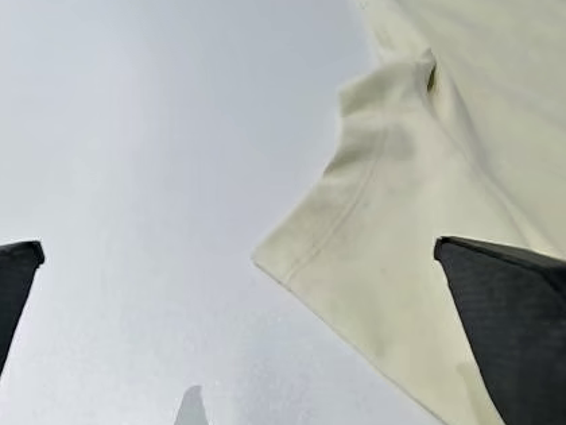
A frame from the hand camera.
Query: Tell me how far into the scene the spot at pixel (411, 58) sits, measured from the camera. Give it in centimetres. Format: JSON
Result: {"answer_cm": 26.4}
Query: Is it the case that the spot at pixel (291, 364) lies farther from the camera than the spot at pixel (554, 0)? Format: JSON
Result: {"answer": false}
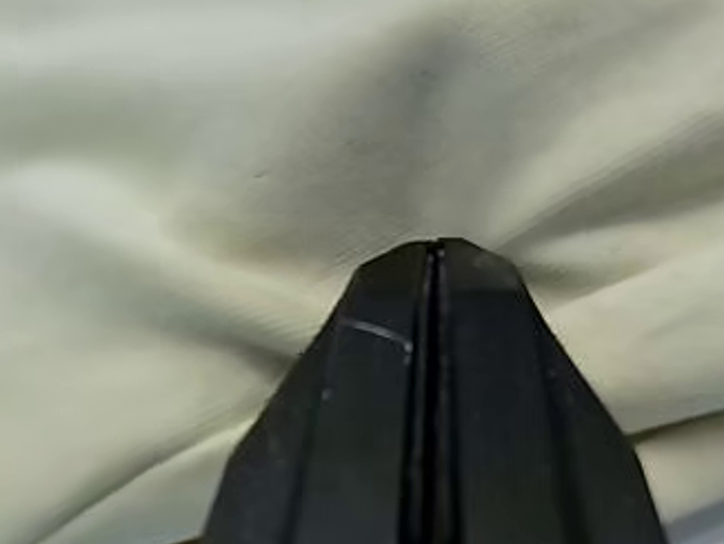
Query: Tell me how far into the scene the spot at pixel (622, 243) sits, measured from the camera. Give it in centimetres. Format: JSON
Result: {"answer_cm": 8.7}
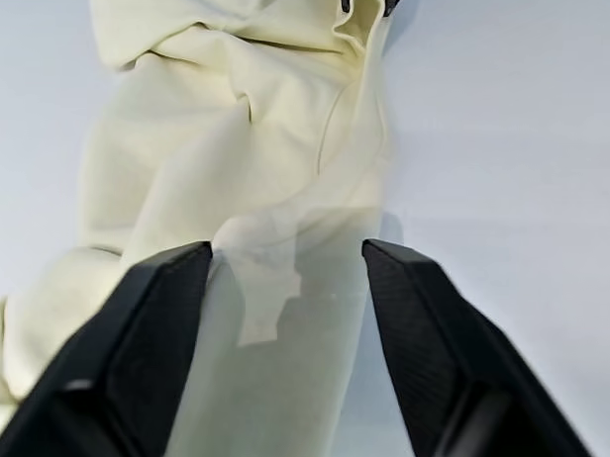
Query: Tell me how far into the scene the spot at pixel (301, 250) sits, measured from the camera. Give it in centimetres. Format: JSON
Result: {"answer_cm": 11.1}
